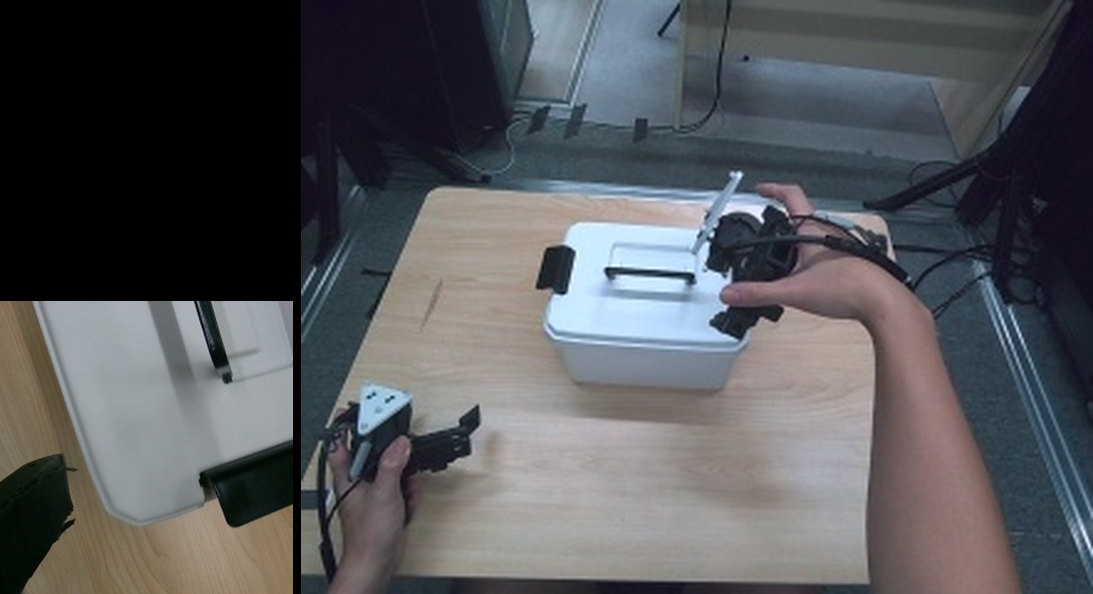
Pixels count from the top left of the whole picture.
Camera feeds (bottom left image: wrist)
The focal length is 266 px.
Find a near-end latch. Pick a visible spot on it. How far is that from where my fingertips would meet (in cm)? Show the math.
Where the fingertips would meet: at (198, 462), depth ≈ 11.2 cm
Near-end latch: at (264, 481), depth ≈ 14.3 cm
Ahead = object depth - fingertip depth = 14.3 - 11.2 = 3.1 cm
Right of the fingertips ≈ 3.8 cm
Down from the fingertips ≈ 1.2 cm
Distance = √(ahead² + right² + down²) = √(3.1² + 3.8² + 1.2²) = 5.0 cm
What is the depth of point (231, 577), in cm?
30.9
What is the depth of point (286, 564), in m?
0.325
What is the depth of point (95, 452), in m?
0.139
